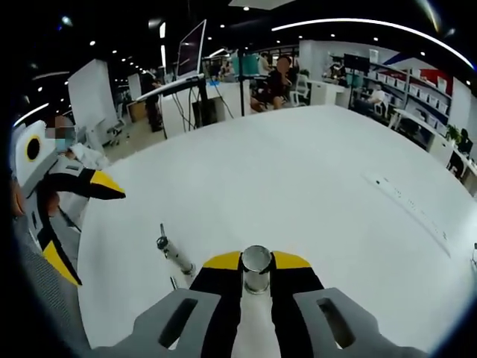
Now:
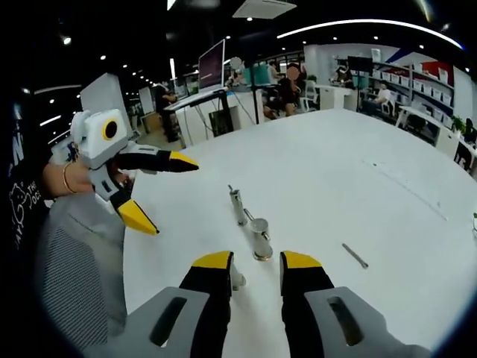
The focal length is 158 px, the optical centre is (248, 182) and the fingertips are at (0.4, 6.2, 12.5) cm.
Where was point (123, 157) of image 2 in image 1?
[52, 178]
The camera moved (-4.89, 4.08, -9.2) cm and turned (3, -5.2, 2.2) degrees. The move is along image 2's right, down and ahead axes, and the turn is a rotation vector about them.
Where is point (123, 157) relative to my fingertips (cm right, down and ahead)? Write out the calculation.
Match in image 1: (52, 178)
Lens distortion: too large to triangulate
Estimated depth ~ 17.7 cm
Right of the camera ~ -18.5 cm
Down from the camera ~ -3.6 cm
Offset = (right, down, depth) - fingertips = (-18.5, -3.6, 17.7) - (0.4, 6.2, 12.5) = (-18.9, -9.8, 5.2) cm
Between the fingers? no
